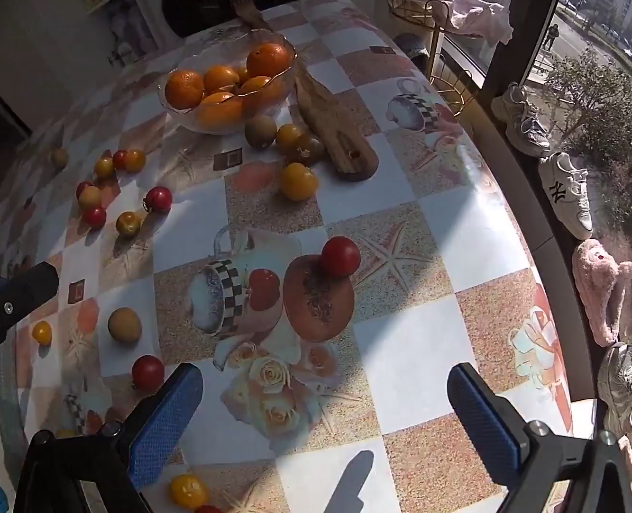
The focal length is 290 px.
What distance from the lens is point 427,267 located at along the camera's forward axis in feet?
0.546

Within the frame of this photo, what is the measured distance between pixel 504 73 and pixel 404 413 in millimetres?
970

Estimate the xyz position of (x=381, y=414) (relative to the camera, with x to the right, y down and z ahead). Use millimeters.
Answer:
(36, 86, 140)

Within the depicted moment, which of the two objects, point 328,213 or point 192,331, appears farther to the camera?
point 328,213

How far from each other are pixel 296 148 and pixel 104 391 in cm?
22.8

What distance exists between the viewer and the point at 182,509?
0.399 ft

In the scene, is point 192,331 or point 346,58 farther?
point 346,58

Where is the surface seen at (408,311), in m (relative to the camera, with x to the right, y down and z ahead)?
(0.053, 0.031, 0.160)

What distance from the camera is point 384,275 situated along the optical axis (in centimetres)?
17.0

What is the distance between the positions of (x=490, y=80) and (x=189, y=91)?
36.60 inches

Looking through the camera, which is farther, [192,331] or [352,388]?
[192,331]

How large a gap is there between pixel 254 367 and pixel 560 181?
2.590 feet

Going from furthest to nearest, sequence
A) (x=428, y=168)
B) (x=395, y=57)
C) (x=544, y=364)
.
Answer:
(x=395, y=57) > (x=428, y=168) > (x=544, y=364)

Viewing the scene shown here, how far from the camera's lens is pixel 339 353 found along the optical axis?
156mm

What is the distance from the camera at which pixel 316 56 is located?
10.53 inches

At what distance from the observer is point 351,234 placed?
18.3cm

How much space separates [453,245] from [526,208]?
0.745 metres

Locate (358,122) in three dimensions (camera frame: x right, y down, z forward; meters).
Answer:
(0.034, -0.109, 0.217)

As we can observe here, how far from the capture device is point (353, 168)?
19.2cm

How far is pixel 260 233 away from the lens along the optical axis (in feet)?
0.624

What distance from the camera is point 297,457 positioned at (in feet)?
0.442

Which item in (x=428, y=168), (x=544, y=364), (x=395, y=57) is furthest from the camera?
(x=395, y=57)

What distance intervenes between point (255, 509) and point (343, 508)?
53mm
